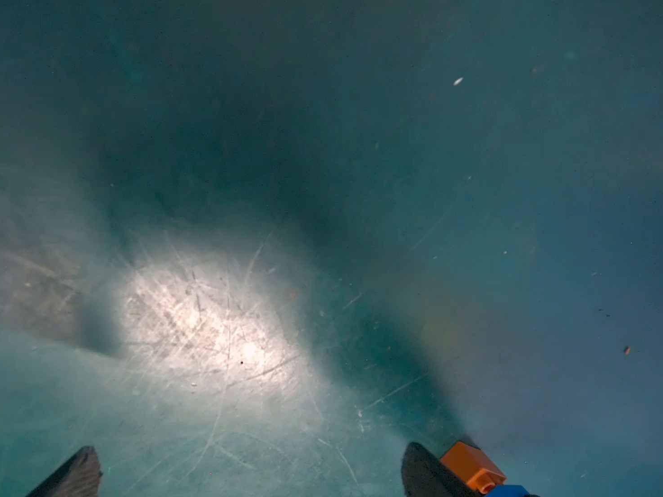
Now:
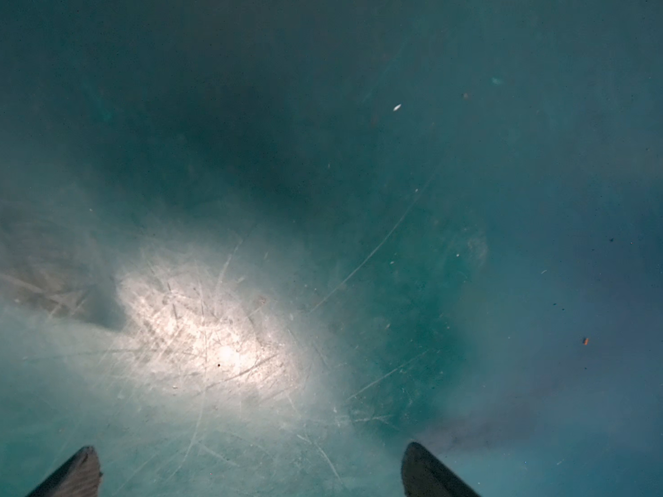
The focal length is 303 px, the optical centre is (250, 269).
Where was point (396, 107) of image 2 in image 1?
[457, 81]
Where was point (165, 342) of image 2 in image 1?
[186, 336]
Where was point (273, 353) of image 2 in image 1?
[299, 352]
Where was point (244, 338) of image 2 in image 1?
[270, 335]
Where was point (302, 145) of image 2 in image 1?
[349, 120]
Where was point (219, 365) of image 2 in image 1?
[242, 363]
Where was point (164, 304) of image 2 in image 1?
[187, 295]
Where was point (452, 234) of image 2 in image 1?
[501, 228]
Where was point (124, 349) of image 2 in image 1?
[142, 342]
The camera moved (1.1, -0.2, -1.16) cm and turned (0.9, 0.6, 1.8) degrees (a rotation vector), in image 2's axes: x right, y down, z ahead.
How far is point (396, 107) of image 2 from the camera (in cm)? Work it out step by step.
Same point in image 1: (457, 81)
Lens distortion: small, but non-square pixels can throw off triangulation
Estimated depth: about 11.5 cm
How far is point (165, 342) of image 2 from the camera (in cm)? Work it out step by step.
Same point in image 1: (186, 336)
Lens distortion: small
Without the rotation = (186, 336) rotated by (-0.9, -0.6, -1.8) degrees = (185, 343)
Parallax in x = 185 - 165 = 20 px
Pixels from centre = 185 - 250 = -65 px
Depth = (focal length * move right - pixels from centre * move ahead) / parallax = (303 * 1.1 - (-65) * (-1.16)) / 20 = (333.3 - 75.4) / 20 = 257.9 / 20 = 12.9 cm
